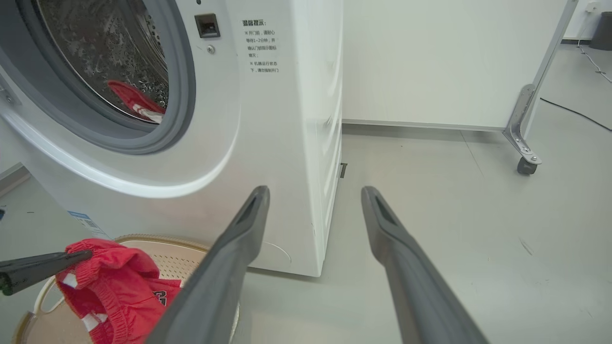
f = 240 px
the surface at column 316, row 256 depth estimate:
15.4in
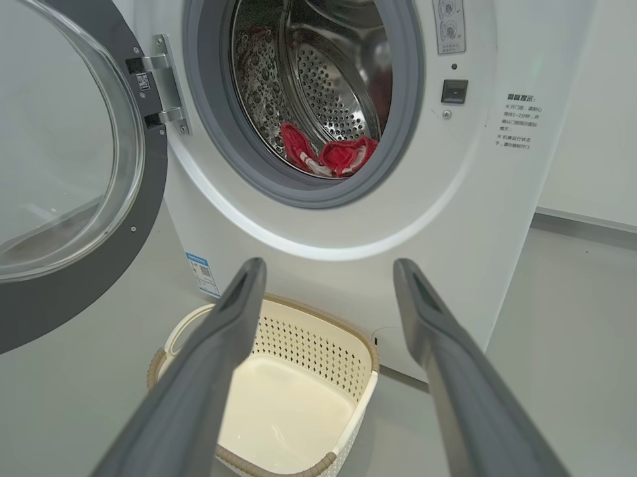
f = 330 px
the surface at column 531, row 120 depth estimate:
10.0in
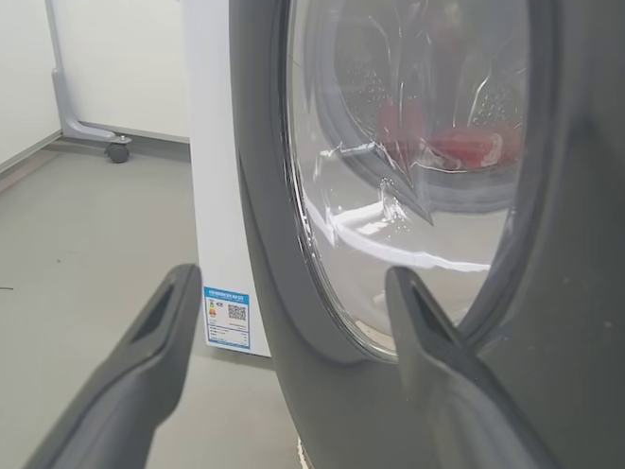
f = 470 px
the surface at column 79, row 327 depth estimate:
27.6in
